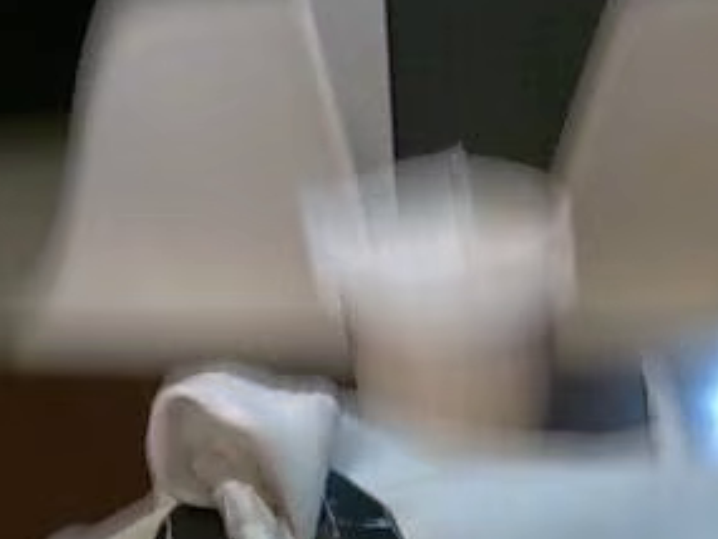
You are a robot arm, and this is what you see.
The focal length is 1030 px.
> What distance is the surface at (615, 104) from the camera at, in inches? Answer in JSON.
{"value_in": 40.9}
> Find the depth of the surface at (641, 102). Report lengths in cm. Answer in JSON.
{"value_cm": 101.5}
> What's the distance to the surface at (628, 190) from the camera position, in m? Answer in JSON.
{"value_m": 1.017}
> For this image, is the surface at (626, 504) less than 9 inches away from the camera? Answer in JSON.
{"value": true}
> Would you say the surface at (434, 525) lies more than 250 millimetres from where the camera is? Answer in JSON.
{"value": false}
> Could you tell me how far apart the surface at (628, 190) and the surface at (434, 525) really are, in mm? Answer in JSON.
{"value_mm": 941}
